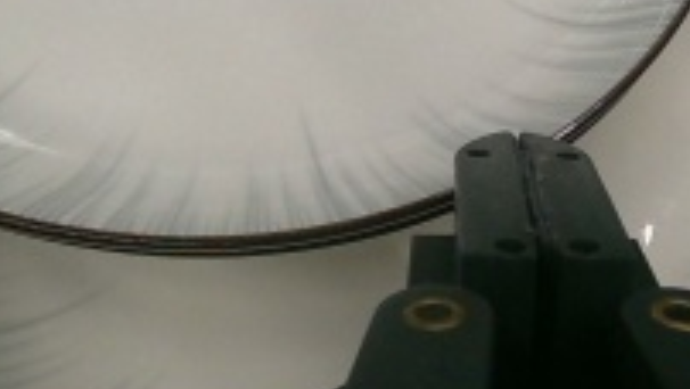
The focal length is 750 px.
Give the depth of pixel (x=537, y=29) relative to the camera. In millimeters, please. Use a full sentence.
Along the camera's viewing axis, pixel (x=537, y=29) is 155 mm out.

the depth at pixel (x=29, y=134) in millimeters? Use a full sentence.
The range from the camera to pixel (x=29, y=134) is 147 mm.

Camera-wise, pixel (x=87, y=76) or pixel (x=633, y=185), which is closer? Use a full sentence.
Of pixel (x=87, y=76) and pixel (x=633, y=185), the shallower in depth is pixel (x=633, y=185).

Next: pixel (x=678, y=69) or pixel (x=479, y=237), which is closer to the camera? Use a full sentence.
Of pixel (x=678, y=69) and pixel (x=479, y=237), the one in front from the camera's view is pixel (x=479, y=237).

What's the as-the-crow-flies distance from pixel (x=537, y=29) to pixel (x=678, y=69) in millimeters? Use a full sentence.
The 3D distance between pixel (x=537, y=29) and pixel (x=678, y=69) comes to 31 mm.

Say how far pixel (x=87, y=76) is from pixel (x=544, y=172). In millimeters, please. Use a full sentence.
The distance of pixel (x=87, y=76) from pixel (x=544, y=172) is about 103 mm.

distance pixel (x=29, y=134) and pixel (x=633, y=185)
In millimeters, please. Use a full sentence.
Pixel (x=633, y=185) lies at a distance from pixel (x=29, y=134) of about 113 mm.

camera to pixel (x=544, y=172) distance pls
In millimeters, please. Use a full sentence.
The camera's distance to pixel (x=544, y=172) comes out to 93 mm.

